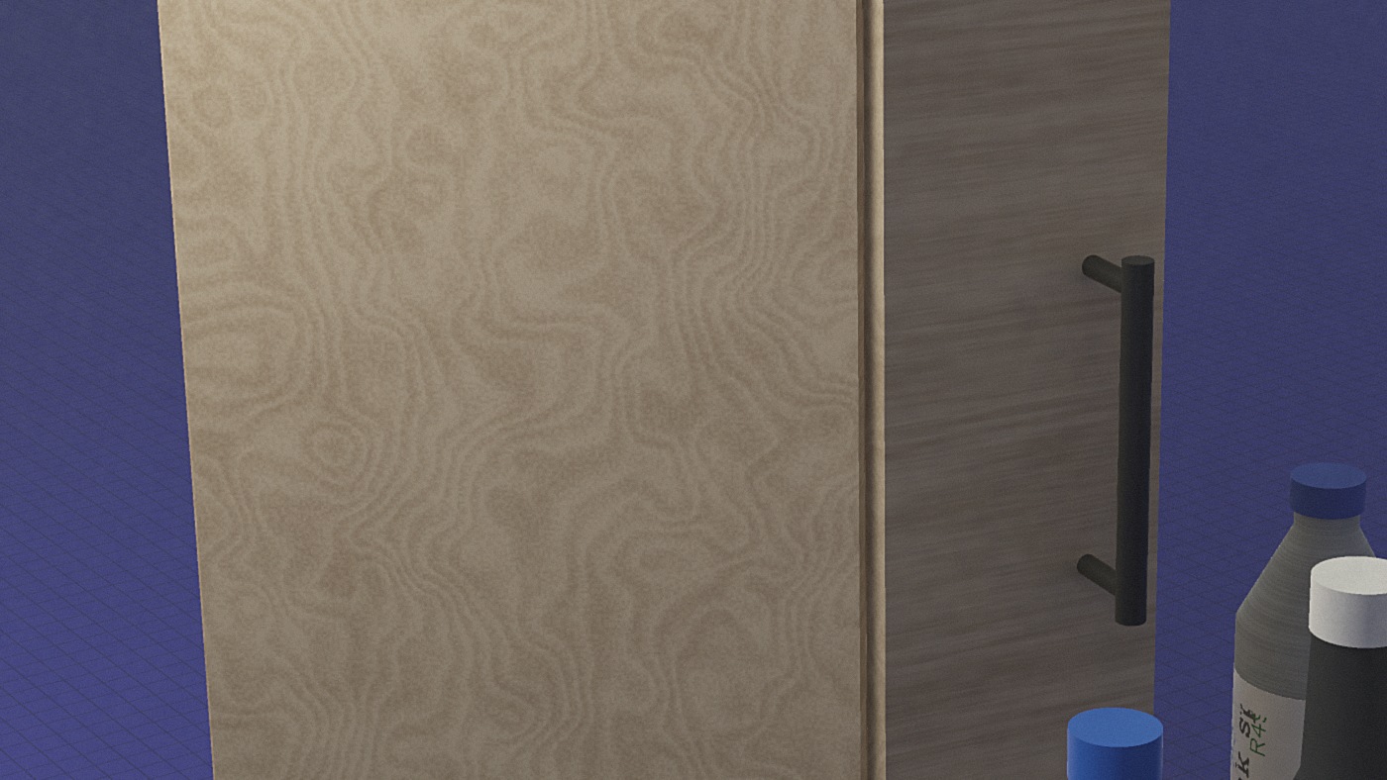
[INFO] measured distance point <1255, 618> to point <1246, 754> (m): 0.058
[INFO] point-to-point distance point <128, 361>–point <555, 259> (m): 1.082
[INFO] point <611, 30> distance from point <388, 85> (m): 0.079
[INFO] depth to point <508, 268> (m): 1.180
